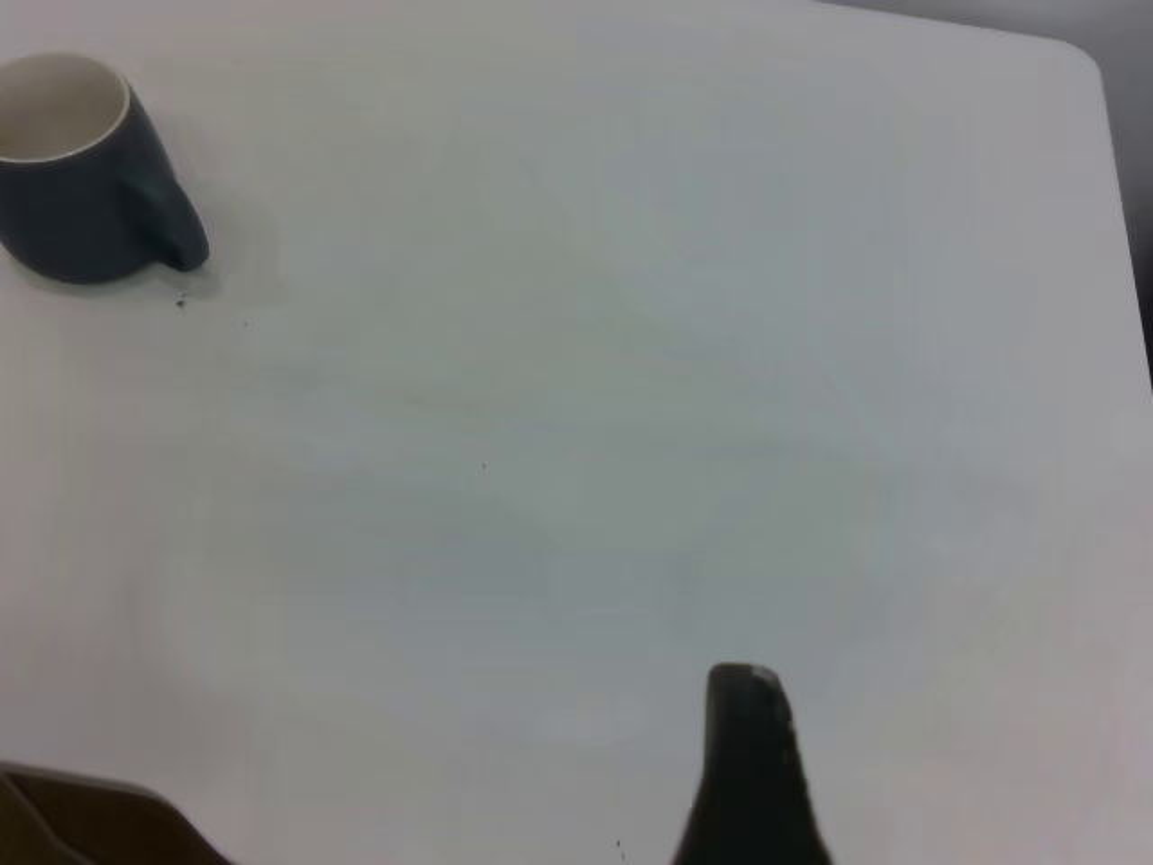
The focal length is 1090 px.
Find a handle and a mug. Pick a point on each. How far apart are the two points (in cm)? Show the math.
Handle: pixel (157, 208), depth: about 54.5 cm
Mug: pixel (94, 202), depth: about 53.1 cm
Offset across the image: about 2.5 cm
Depth offset = 54.5 - 53.1 = 1.4 cm
Total distance = sqrt(offset across the image^2 + depth offset^2) = sqrt(2.5^2 + 1.4^2) = 2.9 cm
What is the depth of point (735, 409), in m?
0.564
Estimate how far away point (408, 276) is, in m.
0.596
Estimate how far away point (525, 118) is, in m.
0.665
